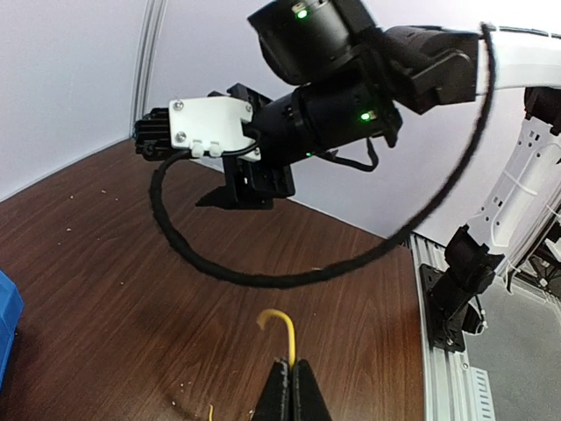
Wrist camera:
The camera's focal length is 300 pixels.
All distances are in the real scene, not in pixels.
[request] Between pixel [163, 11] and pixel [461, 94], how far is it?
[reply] Around 26.1 inches
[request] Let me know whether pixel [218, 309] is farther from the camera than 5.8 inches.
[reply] Yes
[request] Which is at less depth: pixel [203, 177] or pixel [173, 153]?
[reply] Pixel [173, 153]
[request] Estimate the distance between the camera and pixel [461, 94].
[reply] Around 7.2 inches
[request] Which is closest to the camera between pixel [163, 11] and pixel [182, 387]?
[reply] Pixel [182, 387]
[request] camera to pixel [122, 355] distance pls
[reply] Around 9.8 inches
